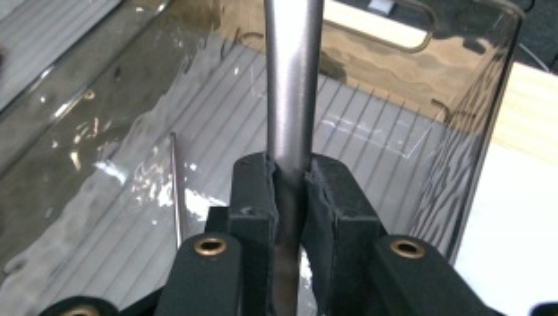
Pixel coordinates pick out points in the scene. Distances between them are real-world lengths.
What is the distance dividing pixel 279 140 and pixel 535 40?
1490mm

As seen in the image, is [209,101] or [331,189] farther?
[209,101]

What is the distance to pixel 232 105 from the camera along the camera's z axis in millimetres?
245

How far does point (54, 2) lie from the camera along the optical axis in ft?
0.95

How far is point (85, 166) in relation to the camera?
0.615ft

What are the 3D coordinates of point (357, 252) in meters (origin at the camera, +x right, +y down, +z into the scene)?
(0.014, 0.017, 0.073)

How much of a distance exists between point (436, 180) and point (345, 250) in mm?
146

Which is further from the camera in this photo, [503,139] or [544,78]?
[544,78]

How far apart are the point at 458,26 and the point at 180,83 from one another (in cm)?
15.7

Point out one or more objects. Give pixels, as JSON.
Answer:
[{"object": "metal utensil", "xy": [293, 76]}]

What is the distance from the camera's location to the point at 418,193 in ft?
0.73

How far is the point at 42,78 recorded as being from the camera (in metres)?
0.16

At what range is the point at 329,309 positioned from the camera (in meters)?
0.07

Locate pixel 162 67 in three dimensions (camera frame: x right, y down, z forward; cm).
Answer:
(-6.5, -5.0, 21.2)

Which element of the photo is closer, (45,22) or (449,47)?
(449,47)

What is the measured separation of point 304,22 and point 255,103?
0.17 meters

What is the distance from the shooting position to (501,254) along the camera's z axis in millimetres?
205

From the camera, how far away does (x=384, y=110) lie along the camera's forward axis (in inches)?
9.85
